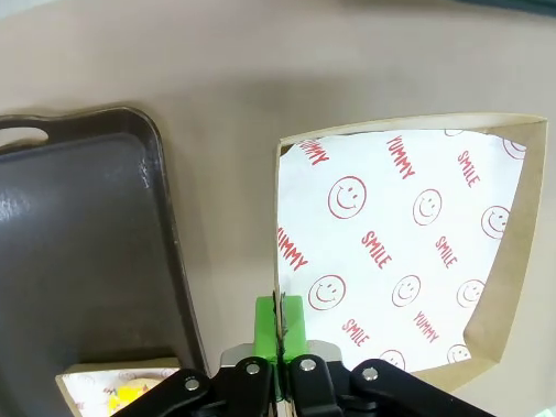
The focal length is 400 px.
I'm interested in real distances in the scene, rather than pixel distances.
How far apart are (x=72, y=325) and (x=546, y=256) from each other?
51.2 centimetres

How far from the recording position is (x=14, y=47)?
274mm

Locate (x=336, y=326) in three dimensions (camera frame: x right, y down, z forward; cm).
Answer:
(2.4, 4.9, 16.1)

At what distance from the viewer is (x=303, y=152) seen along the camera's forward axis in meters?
0.136

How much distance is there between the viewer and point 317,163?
138 millimetres

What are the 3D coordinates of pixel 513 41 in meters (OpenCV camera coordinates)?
(0.232, -0.164, 0.322)

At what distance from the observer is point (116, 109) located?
0.278 meters

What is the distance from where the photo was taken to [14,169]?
0.298 meters

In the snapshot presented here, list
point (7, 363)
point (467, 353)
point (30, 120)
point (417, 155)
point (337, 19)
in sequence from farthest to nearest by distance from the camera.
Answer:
point (7, 363) → point (337, 19) → point (30, 120) → point (467, 353) → point (417, 155)

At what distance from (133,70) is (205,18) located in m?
0.071

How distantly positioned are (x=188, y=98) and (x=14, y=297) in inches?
10.09

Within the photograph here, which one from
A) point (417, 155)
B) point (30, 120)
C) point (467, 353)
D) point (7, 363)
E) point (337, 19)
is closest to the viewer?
point (417, 155)

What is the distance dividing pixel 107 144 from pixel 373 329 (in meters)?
0.248

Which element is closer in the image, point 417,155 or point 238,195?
point 417,155

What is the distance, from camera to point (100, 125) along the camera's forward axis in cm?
29.0

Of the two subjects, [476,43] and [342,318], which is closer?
[342,318]

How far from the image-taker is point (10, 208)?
305mm

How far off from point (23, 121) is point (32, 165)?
47 mm

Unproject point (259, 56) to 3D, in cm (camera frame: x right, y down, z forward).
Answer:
(-1.5, -12.1, 30.3)

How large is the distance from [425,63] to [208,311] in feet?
0.972

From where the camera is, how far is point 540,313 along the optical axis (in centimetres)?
40.8

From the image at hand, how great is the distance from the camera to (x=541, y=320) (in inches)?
16.22

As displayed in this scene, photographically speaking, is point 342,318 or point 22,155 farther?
point 22,155
